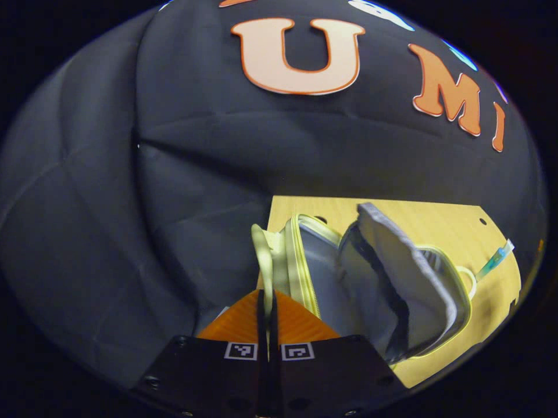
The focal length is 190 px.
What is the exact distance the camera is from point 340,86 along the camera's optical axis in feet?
1.124

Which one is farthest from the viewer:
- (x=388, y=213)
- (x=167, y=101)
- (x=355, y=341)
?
(x=388, y=213)

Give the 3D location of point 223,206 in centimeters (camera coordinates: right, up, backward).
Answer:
(-17.3, 1.0, -56.2)

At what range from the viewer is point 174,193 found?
0.493 metres

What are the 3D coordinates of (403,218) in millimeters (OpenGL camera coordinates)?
(376, -30, -471)

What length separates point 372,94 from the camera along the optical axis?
33.6 cm

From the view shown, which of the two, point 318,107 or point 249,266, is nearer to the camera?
point 318,107

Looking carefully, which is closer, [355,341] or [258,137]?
[355,341]

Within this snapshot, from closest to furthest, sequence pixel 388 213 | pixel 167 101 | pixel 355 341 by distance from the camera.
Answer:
1. pixel 355 341
2. pixel 167 101
3. pixel 388 213

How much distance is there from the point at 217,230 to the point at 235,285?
0.279m

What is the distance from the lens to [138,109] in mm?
348

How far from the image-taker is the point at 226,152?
481 millimetres

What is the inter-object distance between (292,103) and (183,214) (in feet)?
1.555

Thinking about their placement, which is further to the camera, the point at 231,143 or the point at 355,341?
the point at 231,143

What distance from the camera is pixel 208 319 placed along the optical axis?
28.08 inches

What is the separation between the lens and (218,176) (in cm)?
53.1

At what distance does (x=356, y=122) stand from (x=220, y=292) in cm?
83.3

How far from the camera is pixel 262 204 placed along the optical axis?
593 mm

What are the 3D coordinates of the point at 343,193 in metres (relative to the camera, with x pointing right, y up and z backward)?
(0.209, 0.056, -0.570)

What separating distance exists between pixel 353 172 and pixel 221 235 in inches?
18.54

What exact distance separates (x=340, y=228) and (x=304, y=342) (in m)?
0.432

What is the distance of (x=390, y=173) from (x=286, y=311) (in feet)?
1.788

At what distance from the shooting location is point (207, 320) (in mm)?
704
